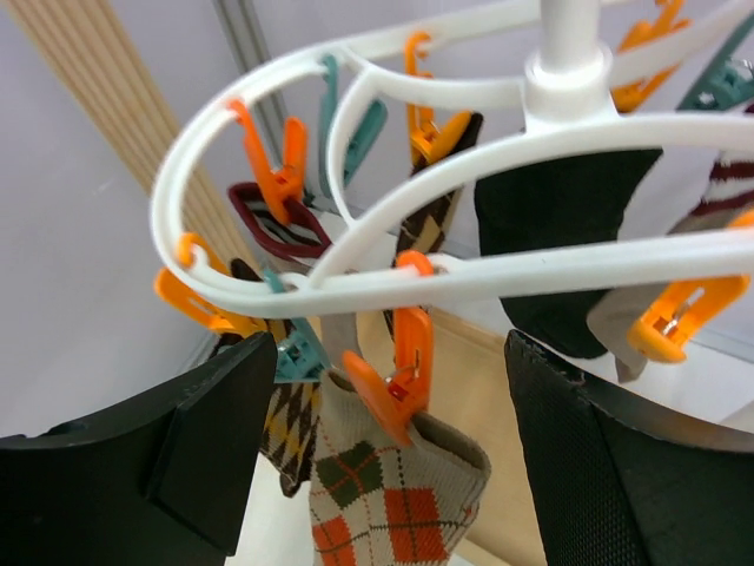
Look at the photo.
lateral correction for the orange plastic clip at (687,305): right
